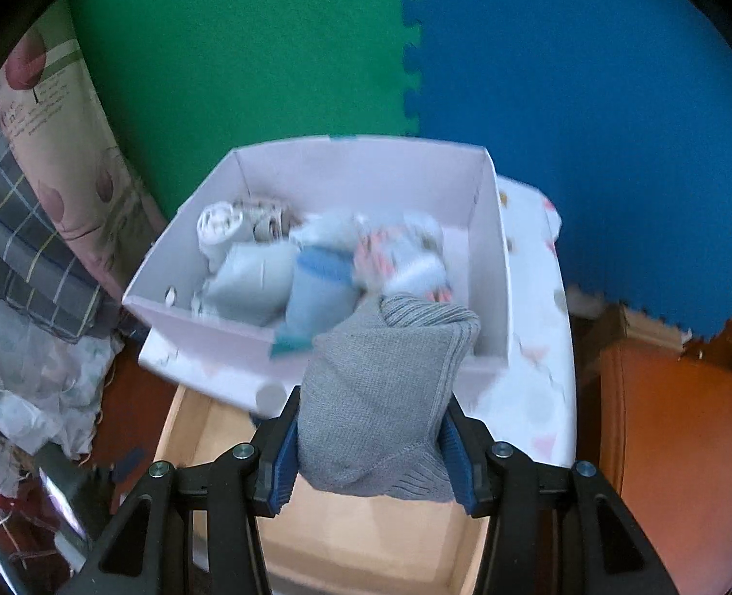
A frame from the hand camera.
1. How far is the spot at pixel (213,307) from where the picture was taken?
9.6 inches.
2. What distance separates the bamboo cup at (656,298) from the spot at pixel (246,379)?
I can't answer that: there isn't a bamboo cup in the photo.
